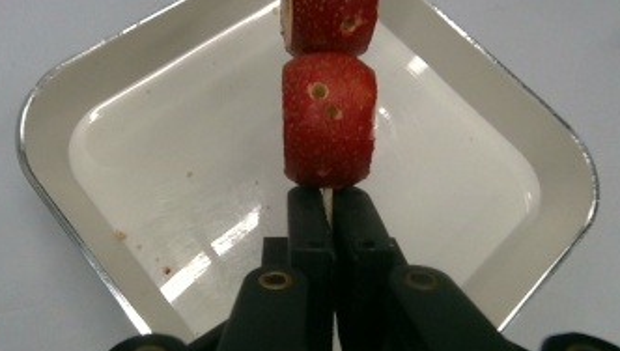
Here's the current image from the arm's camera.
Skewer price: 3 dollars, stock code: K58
What depth does the camera see the tray at 62,120 at in centimetres? Leave out the unit.
12.9
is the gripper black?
Yes, the gripper is black.
Checking: how far is the strawberry skewer at 329,122 from my camera right now in centimetres? Leave out the unit.
8.8
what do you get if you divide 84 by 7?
84 divided by 7 is 12.
Guess how far pixel 139,10 is from the lens. Use centimetres. Leave out the unit.
16.1
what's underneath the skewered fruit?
a shallow whitish tray
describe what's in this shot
A robot gripper holds a skewer with red fruit pieces over a shallow whitish tray with a shiny rim.
What is the depth value of pixel 2,211 in centimetres? Leave out the unit.
12.2
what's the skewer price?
3 dollars
